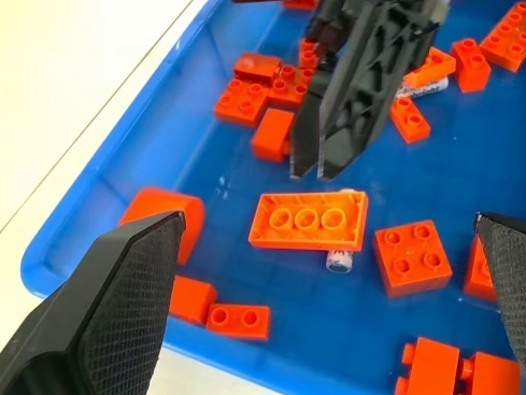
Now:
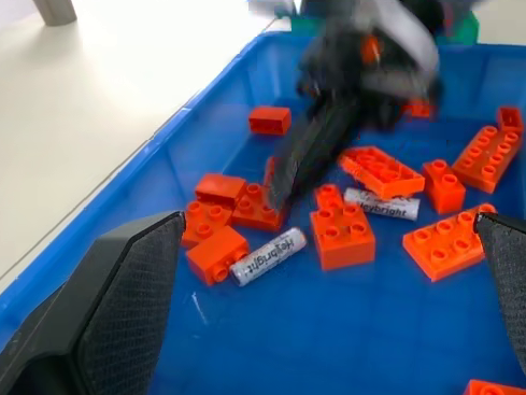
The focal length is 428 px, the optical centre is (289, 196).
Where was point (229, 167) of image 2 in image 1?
[263, 44]
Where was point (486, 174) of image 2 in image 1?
[513, 53]
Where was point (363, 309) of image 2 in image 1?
[389, 176]
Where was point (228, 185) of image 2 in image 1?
[264, 63]
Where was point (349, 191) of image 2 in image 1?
hidden
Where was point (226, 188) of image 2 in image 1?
[262, 67]
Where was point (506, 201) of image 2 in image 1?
out of view
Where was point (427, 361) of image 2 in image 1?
[442, 218]
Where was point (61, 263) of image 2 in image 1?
[132, 136]
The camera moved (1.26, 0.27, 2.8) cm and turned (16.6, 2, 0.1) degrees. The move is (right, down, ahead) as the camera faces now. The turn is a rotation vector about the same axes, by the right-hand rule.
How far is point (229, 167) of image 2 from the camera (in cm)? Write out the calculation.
In image 1: (263, 44)
Lens distortion: small
With the camera's turn undone = (263, 44) rotated by (-16.6, -2, -0.1) degrees = (250, 174)
Parallax in x = 250 - 229 = 21 px
Pixels from centre = 250 - 289 = -39 px
Depth = (focal length × move right - pixels from centre × move ahead) / parallax = (428 × 1.26 - (-39) × 2.8) / 21 = (539.28 - (-109.2)) / 21 = 648.48 / 21 = 30.9 cm
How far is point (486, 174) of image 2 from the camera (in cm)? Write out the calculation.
In image 1: (513, 53)
Lens distortion: small
With the camera's turn undone = (513, 53) rotated by (-16.6, -2, -0.1) degrees = (483, 183)
Parallax in y = 183 - 174 = 9 px, too small to triangulate
Depth by eye ≈ 26.7 cm
